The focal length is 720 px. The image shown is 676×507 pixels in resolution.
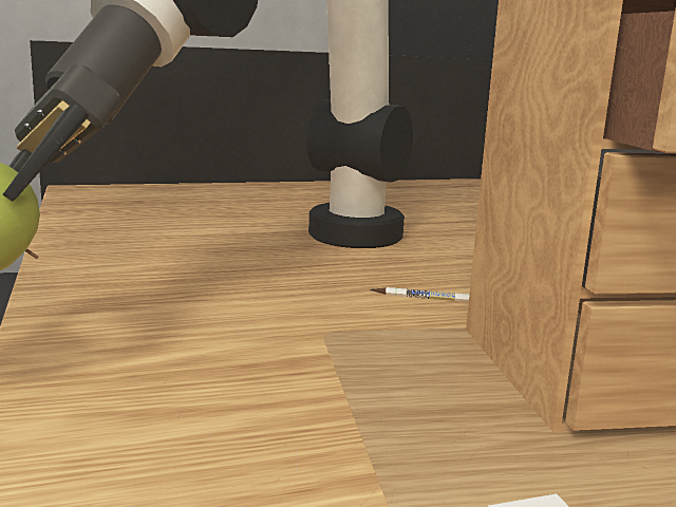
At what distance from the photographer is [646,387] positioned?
19.03 inches

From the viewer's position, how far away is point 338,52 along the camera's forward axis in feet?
2.853

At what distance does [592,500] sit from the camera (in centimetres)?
42.2

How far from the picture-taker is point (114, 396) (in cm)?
51.9

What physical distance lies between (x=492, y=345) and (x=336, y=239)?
1.165ft

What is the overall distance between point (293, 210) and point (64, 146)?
0.586 m

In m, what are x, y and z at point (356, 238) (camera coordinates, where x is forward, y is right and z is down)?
(0.913, 0.023, -0.019)

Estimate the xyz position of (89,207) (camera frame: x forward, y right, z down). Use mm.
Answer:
(1071, -368, -68)

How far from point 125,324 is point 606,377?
40.6 cm

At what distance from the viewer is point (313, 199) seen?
3.927ft

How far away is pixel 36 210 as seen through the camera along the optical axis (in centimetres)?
49.1

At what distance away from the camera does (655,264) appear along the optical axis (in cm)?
45.8

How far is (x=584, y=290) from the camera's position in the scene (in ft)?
1.538

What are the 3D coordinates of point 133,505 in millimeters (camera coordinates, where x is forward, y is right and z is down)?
(400, -113, 139)

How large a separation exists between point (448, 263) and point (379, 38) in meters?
0.282

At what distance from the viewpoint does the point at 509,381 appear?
0.568 meters
